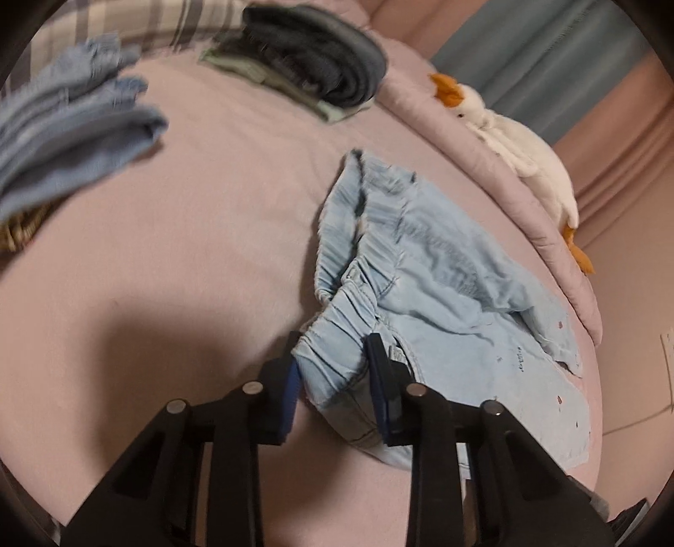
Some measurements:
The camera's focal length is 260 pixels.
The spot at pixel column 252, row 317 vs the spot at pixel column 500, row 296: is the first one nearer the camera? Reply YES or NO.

YES

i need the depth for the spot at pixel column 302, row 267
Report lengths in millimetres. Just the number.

156

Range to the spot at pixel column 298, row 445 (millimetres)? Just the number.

102

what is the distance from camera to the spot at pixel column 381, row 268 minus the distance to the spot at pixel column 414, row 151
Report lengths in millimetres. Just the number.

-198

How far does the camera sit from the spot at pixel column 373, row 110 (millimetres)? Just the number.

367

